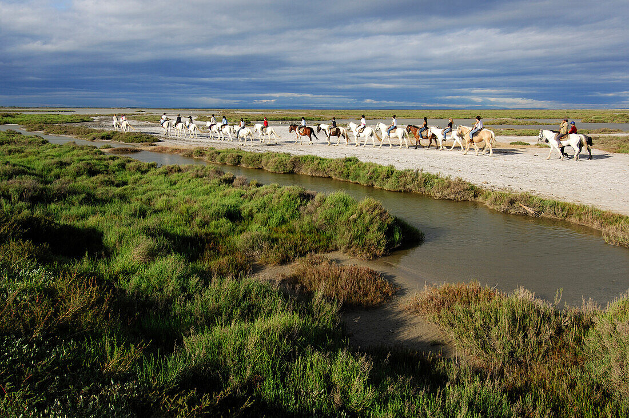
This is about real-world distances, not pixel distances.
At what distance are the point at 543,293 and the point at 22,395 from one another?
6.89 metres

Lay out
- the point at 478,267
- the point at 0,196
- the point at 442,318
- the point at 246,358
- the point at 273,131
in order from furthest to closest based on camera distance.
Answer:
the point at 273,131
the point at 0,196
the point at 478,267
the point at 442,318
the point at 246,358

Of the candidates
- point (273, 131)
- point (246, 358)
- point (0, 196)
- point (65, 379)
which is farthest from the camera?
point (273, 131)

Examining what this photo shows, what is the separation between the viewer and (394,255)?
7801mm

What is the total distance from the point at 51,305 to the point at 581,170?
20.0 metres

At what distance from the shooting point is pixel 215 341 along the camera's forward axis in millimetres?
3250

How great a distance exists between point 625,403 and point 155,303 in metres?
4.85

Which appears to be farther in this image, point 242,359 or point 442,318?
point 442,318

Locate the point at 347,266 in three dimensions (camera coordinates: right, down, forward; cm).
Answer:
(64, 110, 656)

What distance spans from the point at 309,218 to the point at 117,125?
138 feet

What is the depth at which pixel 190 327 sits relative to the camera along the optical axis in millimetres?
3760

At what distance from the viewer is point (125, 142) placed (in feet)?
105

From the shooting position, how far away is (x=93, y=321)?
333 cm

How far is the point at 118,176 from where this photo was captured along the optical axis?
14805 mm

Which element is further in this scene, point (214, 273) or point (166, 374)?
point (214, 273)

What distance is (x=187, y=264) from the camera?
5.64 m

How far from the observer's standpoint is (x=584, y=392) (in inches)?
119

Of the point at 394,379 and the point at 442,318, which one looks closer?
the point at 394,379

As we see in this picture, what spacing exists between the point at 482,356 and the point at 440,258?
3.84 m

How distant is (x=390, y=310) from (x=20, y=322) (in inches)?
175

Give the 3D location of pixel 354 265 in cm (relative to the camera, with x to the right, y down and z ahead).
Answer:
(82, 114, 696)

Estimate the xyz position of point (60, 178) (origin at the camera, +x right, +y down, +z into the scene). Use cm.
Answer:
(-988, -118, 1330)

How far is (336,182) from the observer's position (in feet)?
56.7
